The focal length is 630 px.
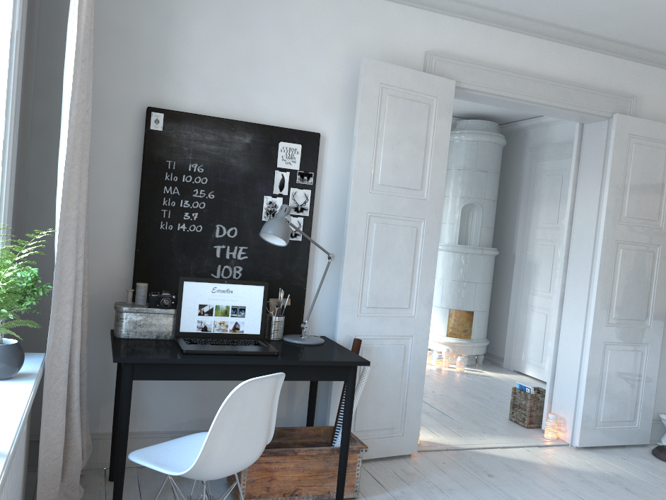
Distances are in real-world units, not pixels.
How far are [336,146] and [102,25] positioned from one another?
1.39m

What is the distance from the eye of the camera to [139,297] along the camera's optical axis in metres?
3.08

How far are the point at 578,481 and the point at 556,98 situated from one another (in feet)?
7.98

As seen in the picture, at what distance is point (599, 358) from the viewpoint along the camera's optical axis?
4367 mm

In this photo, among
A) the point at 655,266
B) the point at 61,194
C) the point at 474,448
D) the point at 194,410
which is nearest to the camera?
the point at 61,194

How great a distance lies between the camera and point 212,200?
11.1 feet

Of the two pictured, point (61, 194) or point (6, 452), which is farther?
point (61, 194)

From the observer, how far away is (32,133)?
3.12m

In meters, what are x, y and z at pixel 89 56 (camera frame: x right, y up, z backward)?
(-0.99, 0.78, -2.56)

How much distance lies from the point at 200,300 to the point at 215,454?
40.2 inches

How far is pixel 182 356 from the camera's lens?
8.89 feet

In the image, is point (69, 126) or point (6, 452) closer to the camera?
point (6, 452)

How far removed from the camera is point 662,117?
454 cm

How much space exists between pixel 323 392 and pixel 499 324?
4.12 m

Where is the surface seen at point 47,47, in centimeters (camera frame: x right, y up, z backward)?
(-141, 100, -312)

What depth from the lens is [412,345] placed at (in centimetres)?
384

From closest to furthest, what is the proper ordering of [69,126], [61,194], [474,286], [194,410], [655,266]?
[69,126], [61,194], [194,410], [655,266], [474,286]

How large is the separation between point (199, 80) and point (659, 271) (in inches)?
135

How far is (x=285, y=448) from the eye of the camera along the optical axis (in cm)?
336

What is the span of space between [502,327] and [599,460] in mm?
3160

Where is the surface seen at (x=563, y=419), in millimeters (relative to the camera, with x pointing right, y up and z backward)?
(1679, -1234, -4523)

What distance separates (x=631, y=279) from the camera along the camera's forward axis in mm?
4423
